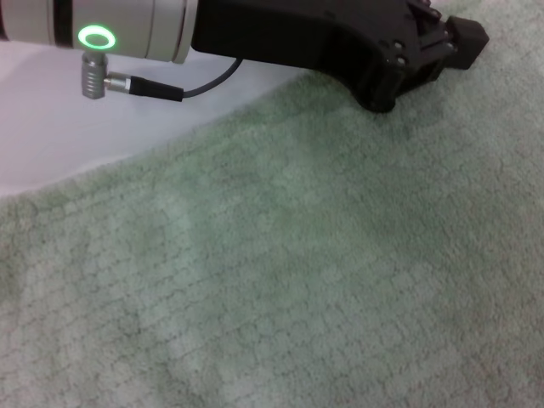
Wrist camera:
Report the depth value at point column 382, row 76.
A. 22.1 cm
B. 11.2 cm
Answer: A. 22.1 cm
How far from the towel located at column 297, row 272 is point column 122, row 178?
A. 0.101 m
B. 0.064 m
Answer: A. 0.101 m
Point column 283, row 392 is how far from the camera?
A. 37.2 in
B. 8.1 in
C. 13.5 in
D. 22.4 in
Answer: B. 8.1 in
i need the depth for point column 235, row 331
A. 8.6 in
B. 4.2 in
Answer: A. 8.6 in
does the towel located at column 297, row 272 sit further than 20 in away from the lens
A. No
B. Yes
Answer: A. No
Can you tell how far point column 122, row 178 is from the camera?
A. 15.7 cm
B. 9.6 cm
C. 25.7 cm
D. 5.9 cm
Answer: C. 25.7 cm
